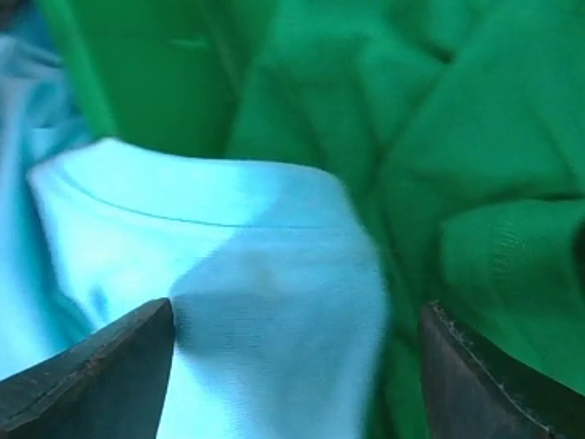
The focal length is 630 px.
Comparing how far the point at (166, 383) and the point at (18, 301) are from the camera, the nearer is the point at (166, 383).
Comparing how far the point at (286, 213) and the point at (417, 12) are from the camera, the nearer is the point at (286, 213).
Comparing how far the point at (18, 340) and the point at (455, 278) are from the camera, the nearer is the point at (455, 278).
